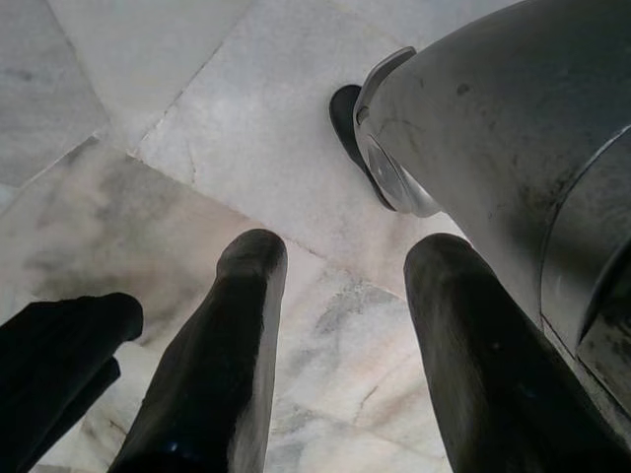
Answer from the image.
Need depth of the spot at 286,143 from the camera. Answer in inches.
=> 22.2 inches
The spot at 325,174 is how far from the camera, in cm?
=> 57.7 centimetres
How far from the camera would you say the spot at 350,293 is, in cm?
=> 63.6 centimetres
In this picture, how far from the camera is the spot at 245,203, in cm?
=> 59.2 centimetres
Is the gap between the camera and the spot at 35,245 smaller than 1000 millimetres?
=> yes
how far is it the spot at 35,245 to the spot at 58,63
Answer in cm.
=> 28.6 centimetres
